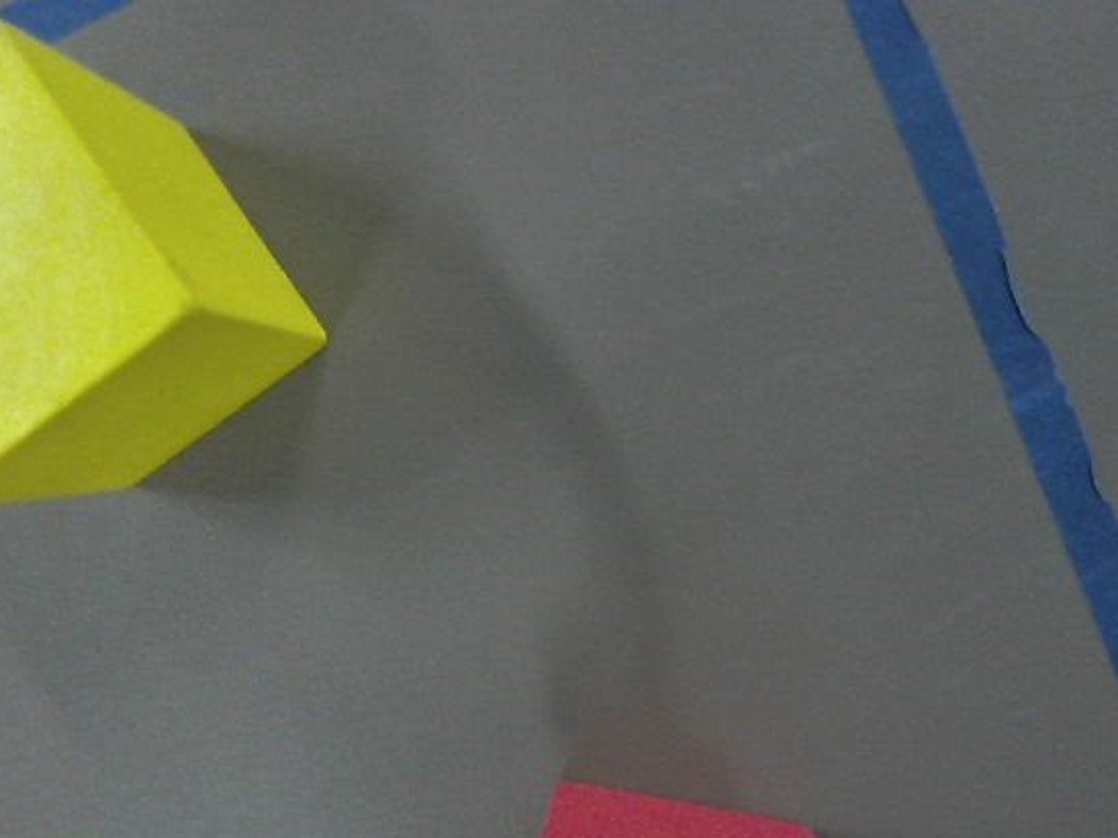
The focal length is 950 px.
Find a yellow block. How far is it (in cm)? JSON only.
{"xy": [84, 305], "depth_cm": 12.8}
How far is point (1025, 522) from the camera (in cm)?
17.1
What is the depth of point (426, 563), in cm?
18.0
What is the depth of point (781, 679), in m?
0.178
